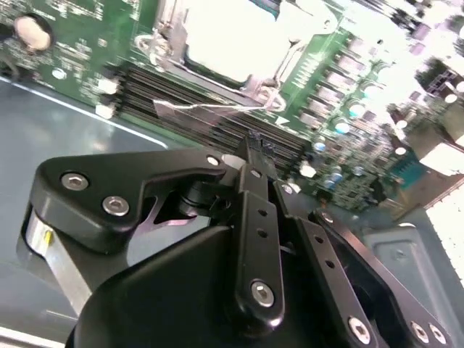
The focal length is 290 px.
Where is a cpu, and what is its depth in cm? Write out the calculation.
Location: (221, 32)
Edges: (187, 41), (287, 41)
Size in the image = 287 - 187 = 100 px
Real size ≈ 5.7 cm
Depth = focal length * real size / size in the image = 290 * 5.7 / 100 = 16.5 cm
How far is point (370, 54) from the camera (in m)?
0.16
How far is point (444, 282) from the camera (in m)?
0.16
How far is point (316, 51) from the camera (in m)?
0.17
